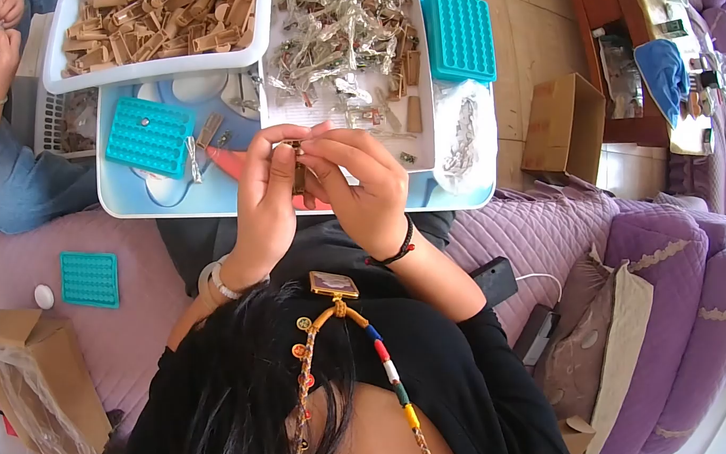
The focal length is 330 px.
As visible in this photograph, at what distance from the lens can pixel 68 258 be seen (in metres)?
0.399

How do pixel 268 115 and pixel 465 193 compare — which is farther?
pixel 465 193

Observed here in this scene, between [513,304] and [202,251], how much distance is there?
590 millimetres

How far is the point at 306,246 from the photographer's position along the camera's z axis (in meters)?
0.386

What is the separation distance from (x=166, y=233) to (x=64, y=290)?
262 millimetres

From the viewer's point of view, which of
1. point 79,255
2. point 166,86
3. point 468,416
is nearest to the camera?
point 468,416

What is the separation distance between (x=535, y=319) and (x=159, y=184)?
2.432 ft

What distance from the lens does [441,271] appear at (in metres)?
0.318

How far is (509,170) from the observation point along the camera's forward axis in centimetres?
110.4

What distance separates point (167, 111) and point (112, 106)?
95 millimetres

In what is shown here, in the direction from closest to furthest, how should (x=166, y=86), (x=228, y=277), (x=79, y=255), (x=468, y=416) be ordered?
(x=468, y=416) < (x=228, y=277) < (x=166, y=86) < (x=79, y=255)

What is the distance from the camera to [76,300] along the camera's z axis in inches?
16.03

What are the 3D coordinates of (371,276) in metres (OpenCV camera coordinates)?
(0.010, 0.058, 0.377)

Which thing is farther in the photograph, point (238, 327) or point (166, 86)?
point (166, 86)

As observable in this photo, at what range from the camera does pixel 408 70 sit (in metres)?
0.400

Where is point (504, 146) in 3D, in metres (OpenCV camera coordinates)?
(0.524, -0.280, 1.085)

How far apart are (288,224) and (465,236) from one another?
17.15 inches

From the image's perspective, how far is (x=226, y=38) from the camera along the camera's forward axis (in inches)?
10.64

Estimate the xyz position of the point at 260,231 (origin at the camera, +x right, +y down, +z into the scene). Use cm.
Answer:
(-7.6, 0.4, 23.3)

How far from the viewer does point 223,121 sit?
371mm

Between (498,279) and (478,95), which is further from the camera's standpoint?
(498,279)

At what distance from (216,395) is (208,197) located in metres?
0.285

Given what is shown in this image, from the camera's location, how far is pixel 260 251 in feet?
0.785
